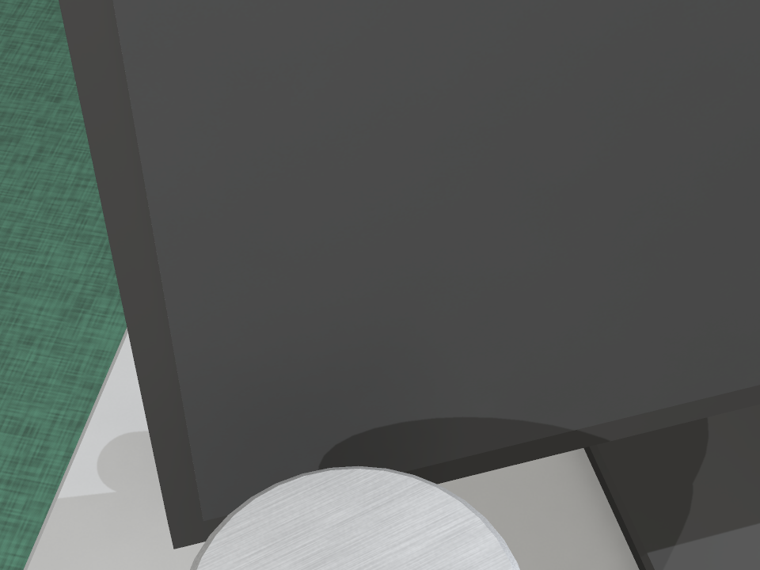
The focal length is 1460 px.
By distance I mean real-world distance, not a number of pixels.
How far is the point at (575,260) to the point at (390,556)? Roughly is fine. about 8 centimeters
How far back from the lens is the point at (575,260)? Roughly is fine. about 35 centimeters
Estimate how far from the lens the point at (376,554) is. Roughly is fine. about 32 centimeters
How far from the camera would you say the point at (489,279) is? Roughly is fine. about 34 centimeters
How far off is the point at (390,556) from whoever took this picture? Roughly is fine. about 31 centimeters
